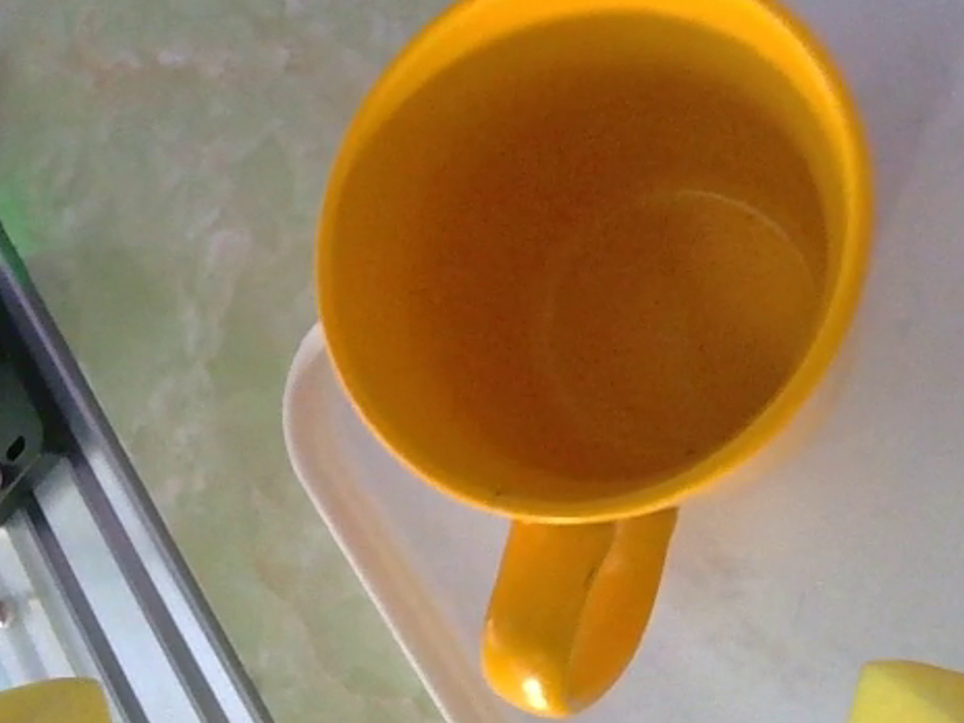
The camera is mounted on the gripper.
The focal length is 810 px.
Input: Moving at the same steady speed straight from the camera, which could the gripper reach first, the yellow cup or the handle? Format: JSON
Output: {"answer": "the handle"}
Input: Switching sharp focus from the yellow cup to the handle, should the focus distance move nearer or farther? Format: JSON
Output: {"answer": "nearer"}
